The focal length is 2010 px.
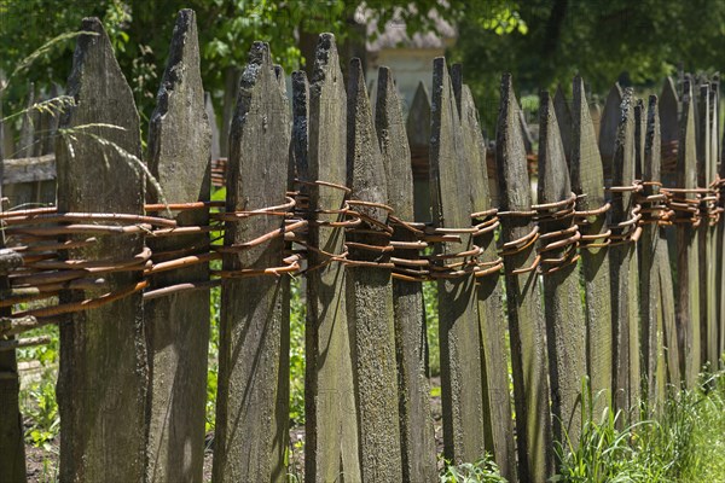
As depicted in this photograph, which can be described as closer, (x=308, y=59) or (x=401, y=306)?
(x=401, y=306)

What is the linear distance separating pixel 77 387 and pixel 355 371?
65.5 inches

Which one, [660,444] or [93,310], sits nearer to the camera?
[93,310]

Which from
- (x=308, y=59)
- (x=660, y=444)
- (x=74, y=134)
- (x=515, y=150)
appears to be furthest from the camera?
(x=308, y=59)

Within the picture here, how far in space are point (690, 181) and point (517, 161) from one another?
10.8 ft

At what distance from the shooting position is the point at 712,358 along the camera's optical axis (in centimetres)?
1059

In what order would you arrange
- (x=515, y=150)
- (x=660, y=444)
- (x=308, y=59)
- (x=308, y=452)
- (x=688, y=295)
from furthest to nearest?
(x=308, y=59), (x=688, y=295), (x=660, y=444), (x=515, y=150), (x=308, y=452)

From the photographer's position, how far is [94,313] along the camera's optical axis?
3.59 metres

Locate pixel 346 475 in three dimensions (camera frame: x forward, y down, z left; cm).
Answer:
(499, 58, 4)

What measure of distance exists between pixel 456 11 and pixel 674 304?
15260 millimetres

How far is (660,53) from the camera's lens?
34930 millimetres

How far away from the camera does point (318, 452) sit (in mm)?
4779

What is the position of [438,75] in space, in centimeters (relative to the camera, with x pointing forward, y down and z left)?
(557, -46, -21)

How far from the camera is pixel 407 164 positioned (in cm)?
542

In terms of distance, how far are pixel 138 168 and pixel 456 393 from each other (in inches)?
89.5

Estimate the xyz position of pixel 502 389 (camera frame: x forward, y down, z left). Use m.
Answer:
(6.11, 0.45, -0.42)

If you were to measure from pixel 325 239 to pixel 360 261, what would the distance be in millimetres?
292

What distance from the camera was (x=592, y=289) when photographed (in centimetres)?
728

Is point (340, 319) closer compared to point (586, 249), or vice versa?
point (340, 319)

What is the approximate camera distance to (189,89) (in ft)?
12.9

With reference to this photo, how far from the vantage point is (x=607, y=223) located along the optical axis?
24.7 ft

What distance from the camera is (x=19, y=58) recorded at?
1883cm

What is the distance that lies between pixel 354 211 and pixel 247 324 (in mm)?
780
